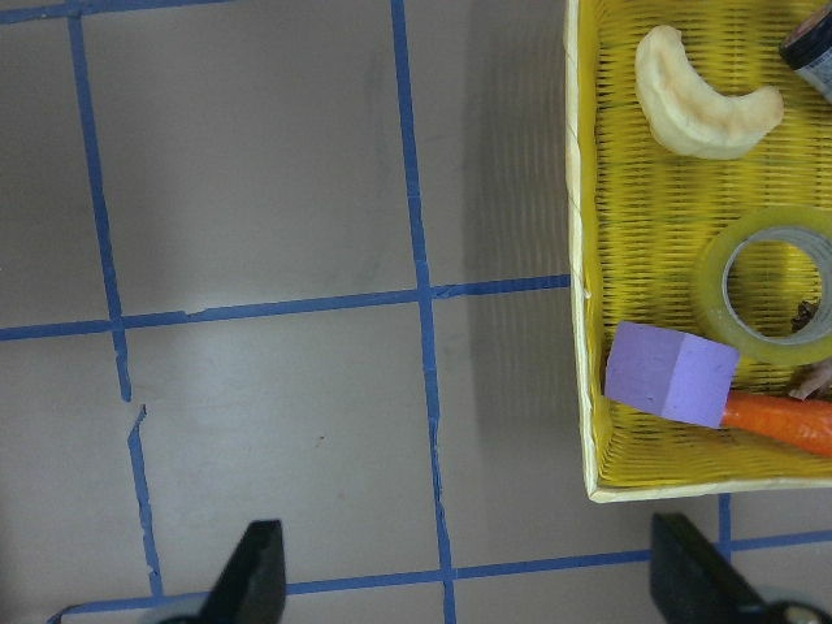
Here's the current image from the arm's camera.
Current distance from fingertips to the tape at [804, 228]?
approximately 378 millimetres
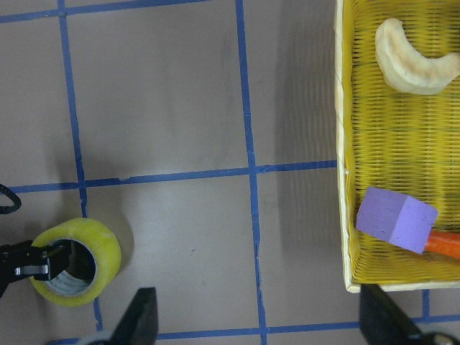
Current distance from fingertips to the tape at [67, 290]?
approximately 389 millimetres
